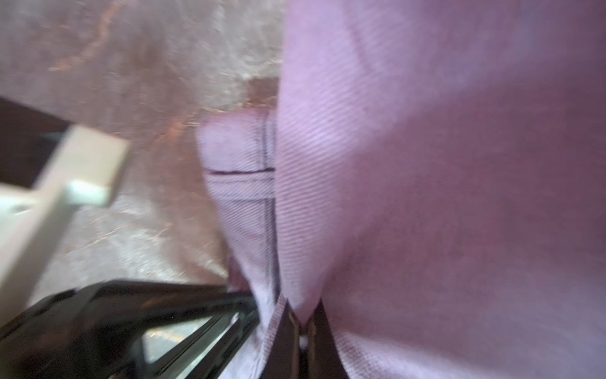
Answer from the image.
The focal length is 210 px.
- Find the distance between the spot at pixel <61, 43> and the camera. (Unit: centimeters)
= 20.9
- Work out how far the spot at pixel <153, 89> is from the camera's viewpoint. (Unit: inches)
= 6.5
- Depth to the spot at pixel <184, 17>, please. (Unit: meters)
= 0.147
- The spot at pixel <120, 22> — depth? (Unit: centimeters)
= 17.2
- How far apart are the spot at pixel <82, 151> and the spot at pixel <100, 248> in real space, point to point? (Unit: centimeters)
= 18.9
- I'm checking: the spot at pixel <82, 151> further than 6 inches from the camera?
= no
